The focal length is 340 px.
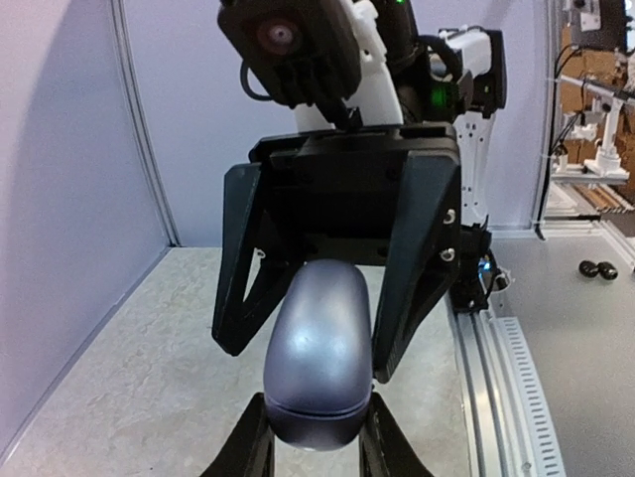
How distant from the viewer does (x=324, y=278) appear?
0.105 metres

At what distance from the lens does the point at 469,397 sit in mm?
407

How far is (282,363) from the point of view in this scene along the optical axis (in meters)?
0.076

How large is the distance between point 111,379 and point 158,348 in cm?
11.1

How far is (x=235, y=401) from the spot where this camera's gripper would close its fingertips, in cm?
43.1

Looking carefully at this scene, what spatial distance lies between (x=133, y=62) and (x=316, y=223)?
863 millimetres

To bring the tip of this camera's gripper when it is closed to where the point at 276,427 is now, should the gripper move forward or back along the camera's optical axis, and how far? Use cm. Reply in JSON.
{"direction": "back", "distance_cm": 2.0}

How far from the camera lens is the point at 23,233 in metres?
0.470

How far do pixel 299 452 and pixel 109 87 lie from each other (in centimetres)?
87.3

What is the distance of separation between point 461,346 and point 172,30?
91.8 cm

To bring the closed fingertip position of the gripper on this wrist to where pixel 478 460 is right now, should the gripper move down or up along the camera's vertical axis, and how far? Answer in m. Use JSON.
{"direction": "down", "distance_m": 0.229}

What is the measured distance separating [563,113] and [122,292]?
1.146m

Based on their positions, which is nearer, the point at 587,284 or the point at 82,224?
the point at 587,284

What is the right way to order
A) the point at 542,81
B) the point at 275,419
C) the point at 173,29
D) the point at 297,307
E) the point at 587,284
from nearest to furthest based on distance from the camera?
the point at 275,419 < the point at 297,307 < the point at 587,284 < the point at 542,81 < the point at 173,29

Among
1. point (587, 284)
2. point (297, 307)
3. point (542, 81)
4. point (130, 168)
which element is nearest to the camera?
point (297, 307)

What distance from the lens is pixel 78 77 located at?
1.912 feet

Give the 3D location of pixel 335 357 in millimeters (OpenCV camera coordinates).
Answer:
(5, 29, 76)

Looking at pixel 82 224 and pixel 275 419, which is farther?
pixel 82 224

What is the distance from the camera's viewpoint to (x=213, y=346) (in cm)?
56.4

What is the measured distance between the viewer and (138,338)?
59.4cm

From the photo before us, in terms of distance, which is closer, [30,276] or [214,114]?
[30,276]

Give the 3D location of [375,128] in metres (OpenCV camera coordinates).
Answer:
(0.027, -0.047, 0.146)

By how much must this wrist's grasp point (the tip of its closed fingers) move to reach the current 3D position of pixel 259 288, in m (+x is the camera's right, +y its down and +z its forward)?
(-0.026, -0.027, 0.064)

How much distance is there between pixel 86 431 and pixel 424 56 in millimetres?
657

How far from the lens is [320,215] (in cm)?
16.5

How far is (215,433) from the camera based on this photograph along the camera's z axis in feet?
1.336

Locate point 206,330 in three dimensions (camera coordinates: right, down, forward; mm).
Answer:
(-204, 183, 602)
